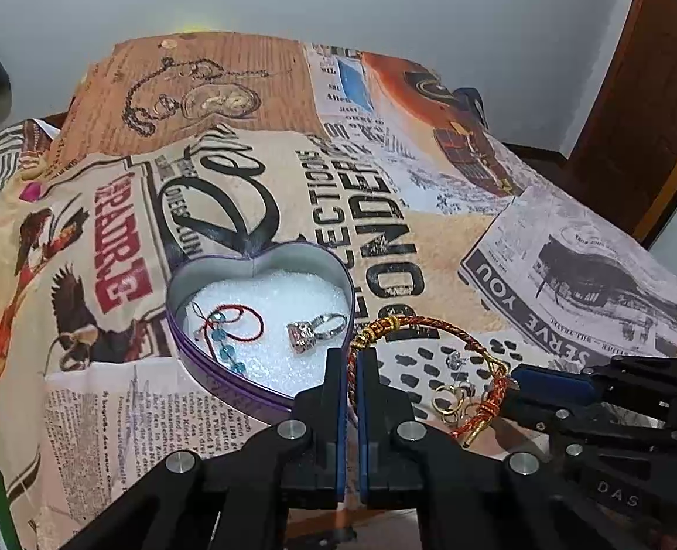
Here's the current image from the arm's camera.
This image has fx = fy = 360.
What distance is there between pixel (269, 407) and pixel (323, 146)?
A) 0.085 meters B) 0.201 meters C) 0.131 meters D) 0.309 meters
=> D
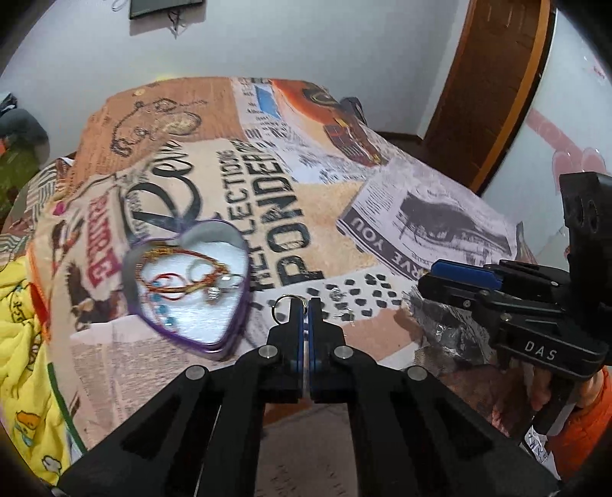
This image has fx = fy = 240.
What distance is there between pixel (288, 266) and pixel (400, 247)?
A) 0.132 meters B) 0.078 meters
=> A
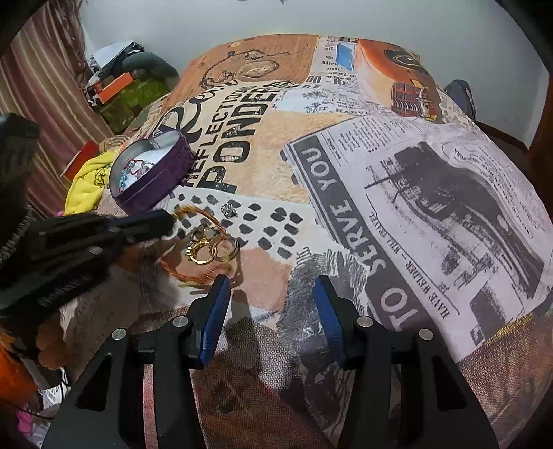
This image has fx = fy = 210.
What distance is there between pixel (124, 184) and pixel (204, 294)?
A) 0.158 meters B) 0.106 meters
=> A
